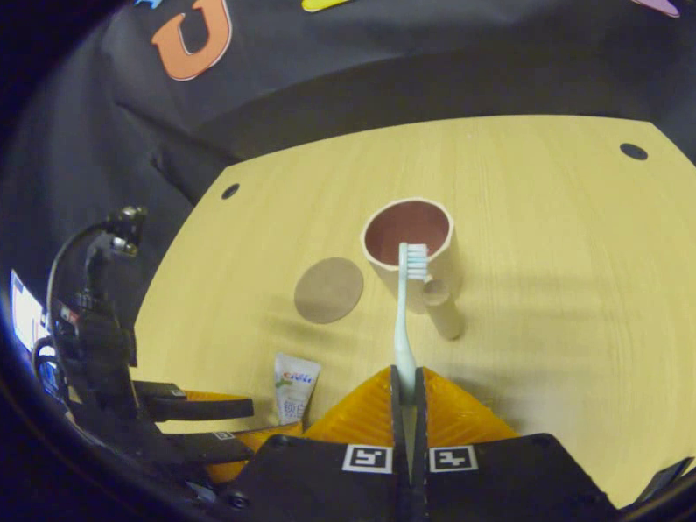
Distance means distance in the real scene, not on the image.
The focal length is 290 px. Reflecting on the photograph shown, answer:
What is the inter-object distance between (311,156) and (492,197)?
41.2cm

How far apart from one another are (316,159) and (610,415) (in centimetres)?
66.0

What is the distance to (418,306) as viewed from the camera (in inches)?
10.03

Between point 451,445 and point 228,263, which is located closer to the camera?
point 451,445

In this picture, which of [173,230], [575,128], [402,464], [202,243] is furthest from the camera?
[173,230]

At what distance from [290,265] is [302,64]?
0.445 metres

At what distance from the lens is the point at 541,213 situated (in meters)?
0.279

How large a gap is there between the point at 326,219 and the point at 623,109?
620 millimetres

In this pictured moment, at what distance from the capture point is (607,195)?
24.5 centimetres

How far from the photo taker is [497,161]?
14.22 inches

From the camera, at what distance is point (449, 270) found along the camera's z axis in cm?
22.0

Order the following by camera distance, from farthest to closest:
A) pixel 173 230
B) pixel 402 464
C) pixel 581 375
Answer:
pixel 173 230 → pixel 581 375 → pixel 402 464

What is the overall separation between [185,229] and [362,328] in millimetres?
602

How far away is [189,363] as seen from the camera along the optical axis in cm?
37.2

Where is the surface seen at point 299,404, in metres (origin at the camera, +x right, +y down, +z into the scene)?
(-0.056, 0.158, 0.245)

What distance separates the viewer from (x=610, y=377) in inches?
5.78

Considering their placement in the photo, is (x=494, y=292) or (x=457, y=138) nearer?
(x=494, y=292)

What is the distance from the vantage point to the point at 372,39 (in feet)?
1.149

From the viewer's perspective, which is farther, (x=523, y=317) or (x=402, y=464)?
(x=523, y=317)

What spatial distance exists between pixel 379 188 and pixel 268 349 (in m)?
0.305

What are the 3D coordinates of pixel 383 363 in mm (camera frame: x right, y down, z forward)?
(31, 113, 259)

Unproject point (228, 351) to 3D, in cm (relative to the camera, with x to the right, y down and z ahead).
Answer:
(-17.3, 14.0, 35.1)

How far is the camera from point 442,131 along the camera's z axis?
1.519 feet
